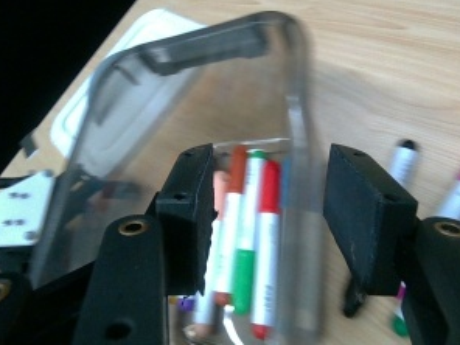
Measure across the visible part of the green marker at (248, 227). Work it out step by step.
True span ≈ 13.5 cm
Edges: (239, 314), (257, 149)
Span in the image = √((257 − 239)² + (314 − 149)²) = 166 px
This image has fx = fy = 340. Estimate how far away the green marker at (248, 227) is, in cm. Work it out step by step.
Distance from the camera = focal length × true span / span in the image = 340 × 13.5 / 166 = 27.7 cm
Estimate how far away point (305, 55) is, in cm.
18.1
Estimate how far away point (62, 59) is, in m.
0.691
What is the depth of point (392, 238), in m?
0.075
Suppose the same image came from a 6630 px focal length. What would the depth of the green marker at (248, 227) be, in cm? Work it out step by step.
Distance from the camera = focal length × true span / span in the image = 6630 × 13.5 / 166 = 539.2 cm
